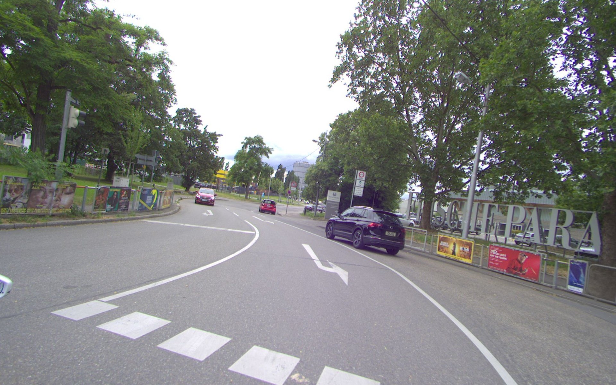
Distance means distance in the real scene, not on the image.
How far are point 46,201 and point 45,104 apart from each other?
21.2ft

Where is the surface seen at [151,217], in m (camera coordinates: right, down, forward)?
(-6.40, 0.63, 12.87)

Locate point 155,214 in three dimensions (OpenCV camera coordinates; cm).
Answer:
(-657, 54, 1347)

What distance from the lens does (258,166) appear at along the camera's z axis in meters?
66.4

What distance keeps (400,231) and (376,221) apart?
3.21 feet

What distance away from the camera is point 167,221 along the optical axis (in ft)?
41.6

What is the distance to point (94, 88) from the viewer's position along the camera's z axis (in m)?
13.3

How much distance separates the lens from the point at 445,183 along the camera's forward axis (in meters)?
25.7

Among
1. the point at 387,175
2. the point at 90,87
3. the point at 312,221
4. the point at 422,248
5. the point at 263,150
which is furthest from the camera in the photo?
the point at 263,150

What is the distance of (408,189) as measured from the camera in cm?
3600

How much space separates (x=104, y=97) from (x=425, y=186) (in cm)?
2165

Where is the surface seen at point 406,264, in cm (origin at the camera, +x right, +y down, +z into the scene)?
(316, 199, 1032)

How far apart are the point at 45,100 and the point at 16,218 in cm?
789

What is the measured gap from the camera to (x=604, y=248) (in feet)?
43.3

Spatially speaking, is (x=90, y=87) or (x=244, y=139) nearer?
(x=90, y=87)

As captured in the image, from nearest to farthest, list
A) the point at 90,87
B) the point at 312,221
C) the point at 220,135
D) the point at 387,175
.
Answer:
the point at 90,87, the point at 387,175, the point at 312,221, the point at 220,135

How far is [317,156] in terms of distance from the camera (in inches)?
1632

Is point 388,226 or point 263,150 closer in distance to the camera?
point 388,226

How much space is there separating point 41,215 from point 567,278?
56.0 feet

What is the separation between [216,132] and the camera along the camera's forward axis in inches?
1798

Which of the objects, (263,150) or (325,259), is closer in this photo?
(325,259)

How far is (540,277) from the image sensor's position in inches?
406

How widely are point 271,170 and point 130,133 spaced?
40.9m
